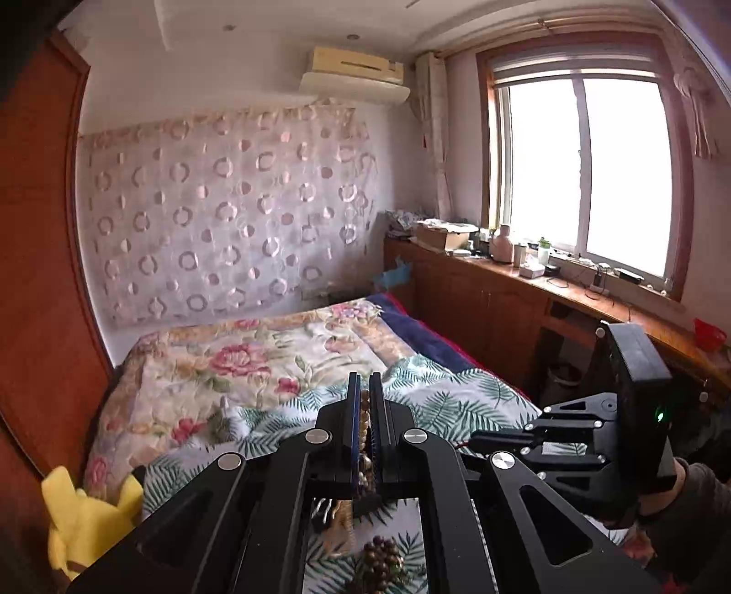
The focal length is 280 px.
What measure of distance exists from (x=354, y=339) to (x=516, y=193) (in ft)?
5.26

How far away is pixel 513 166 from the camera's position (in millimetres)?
1672

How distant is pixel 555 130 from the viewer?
1264 millimetres

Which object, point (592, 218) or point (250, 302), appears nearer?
point (592, 218)

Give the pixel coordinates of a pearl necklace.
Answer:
(364, 425)

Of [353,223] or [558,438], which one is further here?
[353,223]

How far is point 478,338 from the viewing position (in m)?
1.66

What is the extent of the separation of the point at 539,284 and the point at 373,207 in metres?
1.46

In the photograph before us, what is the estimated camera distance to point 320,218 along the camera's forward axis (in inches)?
80.73

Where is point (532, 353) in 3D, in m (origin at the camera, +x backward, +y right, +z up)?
(-1.324, 0.906, -0.232)

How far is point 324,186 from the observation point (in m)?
1.97

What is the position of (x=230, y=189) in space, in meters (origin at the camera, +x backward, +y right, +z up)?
(-1.674, -0.938, 0.847)

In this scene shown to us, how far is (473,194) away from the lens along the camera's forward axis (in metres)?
1.91

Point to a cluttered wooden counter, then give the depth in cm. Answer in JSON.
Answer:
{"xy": [526, 283], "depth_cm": 128.4}

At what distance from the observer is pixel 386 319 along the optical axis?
4.724 ft

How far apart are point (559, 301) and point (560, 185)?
0.90 metres

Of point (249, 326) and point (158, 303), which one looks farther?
point (158, 303)

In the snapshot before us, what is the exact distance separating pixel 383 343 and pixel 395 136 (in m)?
1.83

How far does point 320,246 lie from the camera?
84.10 inches
